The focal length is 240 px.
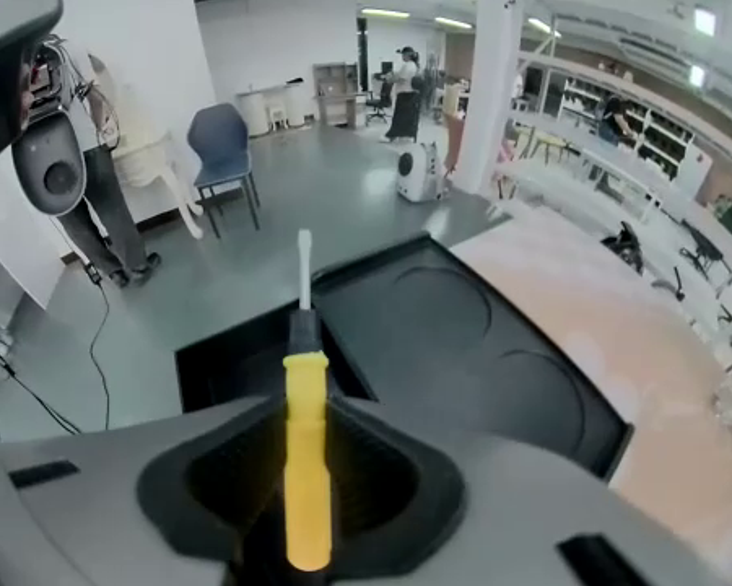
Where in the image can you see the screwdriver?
(301,384)

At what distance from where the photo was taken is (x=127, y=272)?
1.167 m

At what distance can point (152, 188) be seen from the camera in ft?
4.733

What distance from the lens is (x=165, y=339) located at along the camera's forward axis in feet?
3.371

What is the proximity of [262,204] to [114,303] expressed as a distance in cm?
140.2

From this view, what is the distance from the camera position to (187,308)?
3.853 ft

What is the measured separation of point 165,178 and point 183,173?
0.395 m

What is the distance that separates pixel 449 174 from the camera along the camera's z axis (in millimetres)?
2454

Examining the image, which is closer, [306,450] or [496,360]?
[306,450]

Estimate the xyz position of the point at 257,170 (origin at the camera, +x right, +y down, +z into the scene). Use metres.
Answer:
(-1.193, -1.414, 2.430)

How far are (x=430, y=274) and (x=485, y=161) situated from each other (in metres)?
2.040

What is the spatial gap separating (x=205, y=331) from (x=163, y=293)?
0.487m

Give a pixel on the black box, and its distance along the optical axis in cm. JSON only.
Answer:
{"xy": [490, 345], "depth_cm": 18.3}

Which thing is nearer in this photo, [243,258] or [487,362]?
[487,362]

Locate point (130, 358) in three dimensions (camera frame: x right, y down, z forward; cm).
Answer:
(-120.1, 37.5, 91.5)

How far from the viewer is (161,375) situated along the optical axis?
905 mm

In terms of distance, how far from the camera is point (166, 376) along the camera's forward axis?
90.3cm

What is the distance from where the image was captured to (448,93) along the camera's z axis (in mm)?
4317
